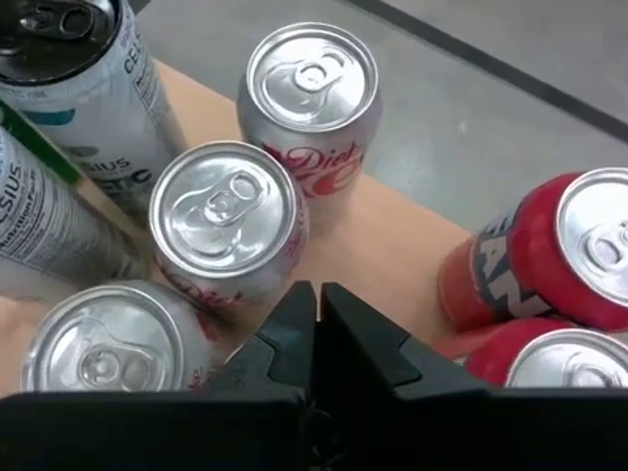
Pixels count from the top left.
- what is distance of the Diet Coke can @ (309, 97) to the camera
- 17.2cm
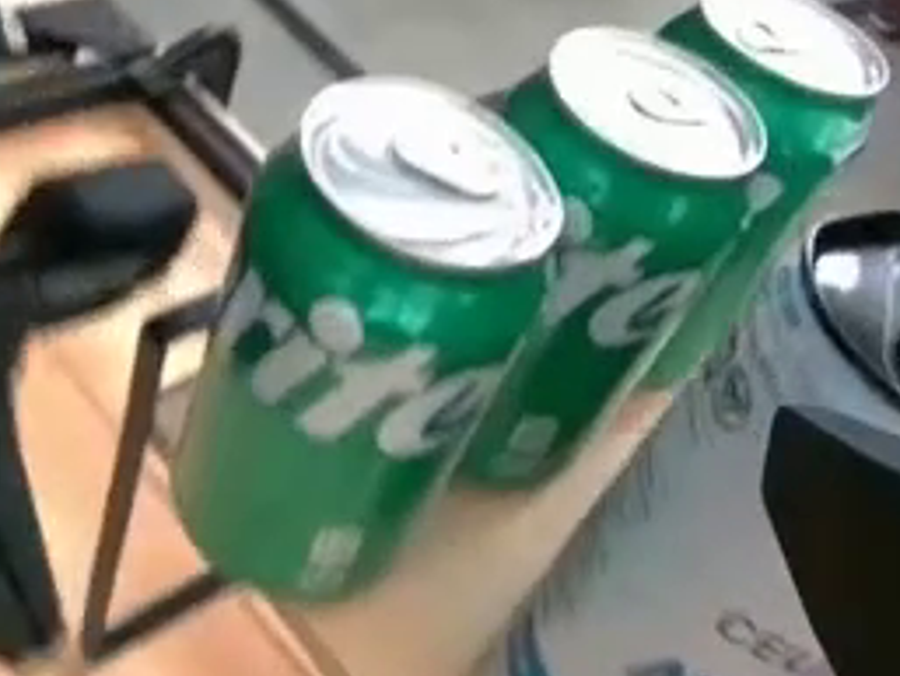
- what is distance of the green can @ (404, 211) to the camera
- 21.4cm
